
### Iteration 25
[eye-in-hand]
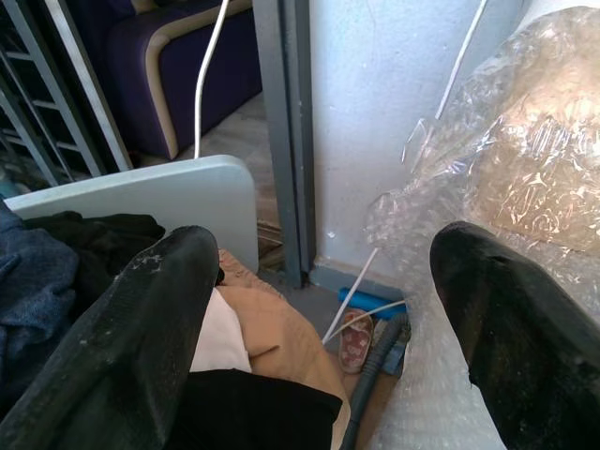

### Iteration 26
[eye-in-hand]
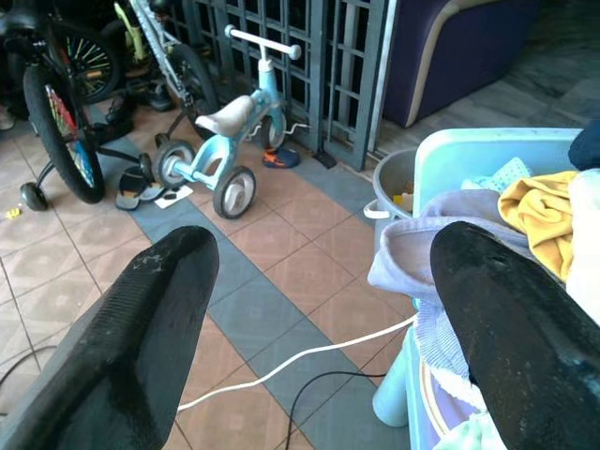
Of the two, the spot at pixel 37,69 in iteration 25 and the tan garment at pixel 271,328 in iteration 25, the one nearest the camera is the tan garment at pixel 271,328 in iteration 25.
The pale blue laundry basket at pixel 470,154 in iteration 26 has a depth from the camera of 16 inches.
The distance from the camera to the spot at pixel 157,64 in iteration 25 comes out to 50 inches.
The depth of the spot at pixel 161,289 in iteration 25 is 3 inches.
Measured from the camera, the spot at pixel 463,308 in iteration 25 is 3 inches away.
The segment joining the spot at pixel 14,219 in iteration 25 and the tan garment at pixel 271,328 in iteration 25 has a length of 7 inches.
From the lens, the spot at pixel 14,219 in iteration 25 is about 9 inches away.
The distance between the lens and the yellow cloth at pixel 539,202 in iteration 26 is 10 inches.
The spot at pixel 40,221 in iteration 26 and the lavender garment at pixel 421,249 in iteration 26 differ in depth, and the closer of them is the lavender garment at pixel 421,249 in iteration 26.
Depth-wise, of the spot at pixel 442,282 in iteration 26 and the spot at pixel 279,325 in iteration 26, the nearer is the spot at pixel 442,282 in iteration 26.
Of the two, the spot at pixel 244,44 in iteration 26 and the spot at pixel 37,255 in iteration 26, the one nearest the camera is the spot at pixel 37,255 in iteration 26.
